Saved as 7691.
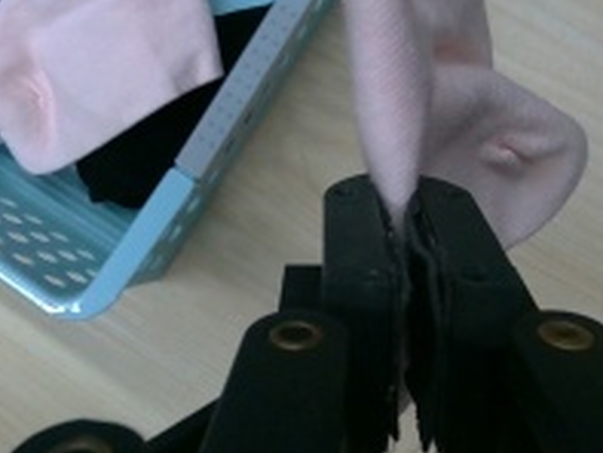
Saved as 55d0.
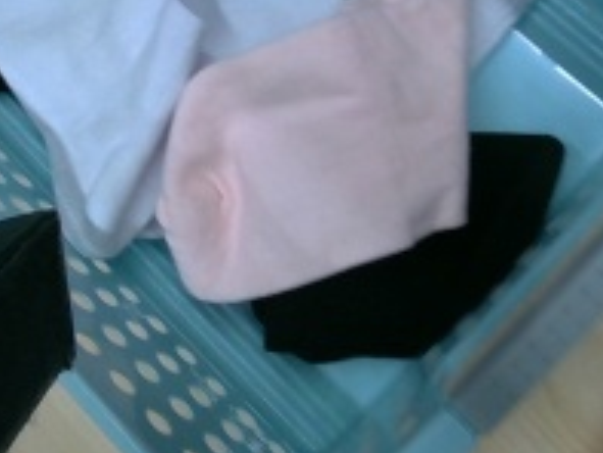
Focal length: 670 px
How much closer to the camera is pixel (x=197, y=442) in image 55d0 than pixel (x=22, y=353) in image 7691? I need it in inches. 5.2 inches
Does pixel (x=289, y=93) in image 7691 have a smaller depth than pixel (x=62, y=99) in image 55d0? no
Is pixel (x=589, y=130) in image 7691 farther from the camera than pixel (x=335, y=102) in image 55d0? yes
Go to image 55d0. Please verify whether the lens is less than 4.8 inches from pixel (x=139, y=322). no
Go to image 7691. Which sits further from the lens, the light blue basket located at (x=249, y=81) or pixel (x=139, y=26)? pixel (x=139, y=26)
